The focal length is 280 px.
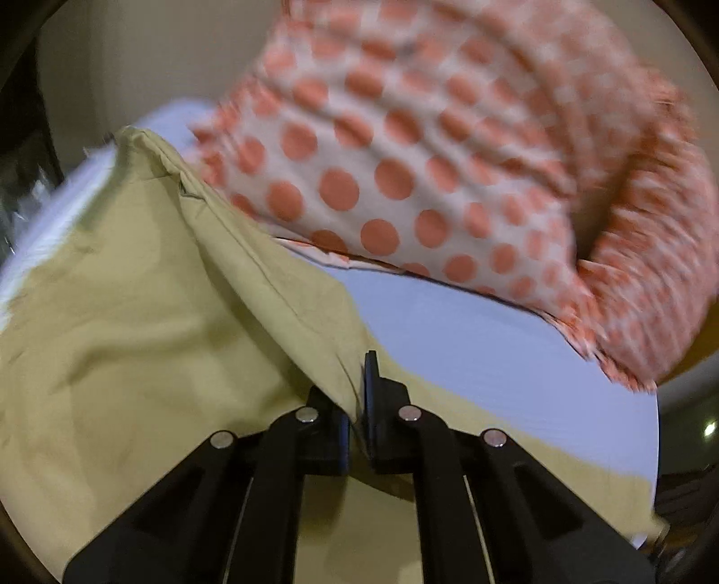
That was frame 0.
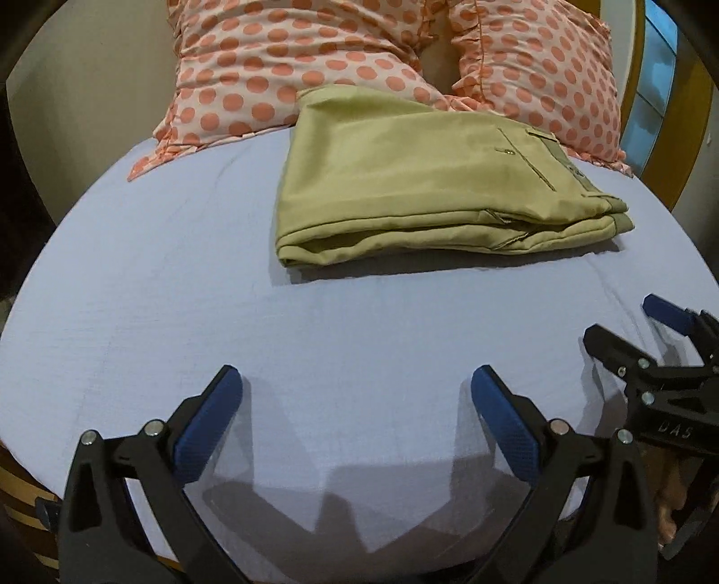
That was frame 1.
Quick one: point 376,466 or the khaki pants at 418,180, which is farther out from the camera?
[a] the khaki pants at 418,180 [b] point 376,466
a
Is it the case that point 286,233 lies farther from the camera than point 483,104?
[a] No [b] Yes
a
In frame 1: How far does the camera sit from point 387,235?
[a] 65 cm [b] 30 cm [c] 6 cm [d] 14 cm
d
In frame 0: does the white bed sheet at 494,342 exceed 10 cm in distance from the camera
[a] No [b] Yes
b
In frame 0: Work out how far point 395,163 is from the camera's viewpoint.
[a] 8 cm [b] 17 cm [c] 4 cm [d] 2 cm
b
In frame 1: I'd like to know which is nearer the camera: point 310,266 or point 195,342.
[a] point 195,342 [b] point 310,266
a
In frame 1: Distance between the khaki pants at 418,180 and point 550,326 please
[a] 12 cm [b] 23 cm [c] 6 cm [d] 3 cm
a
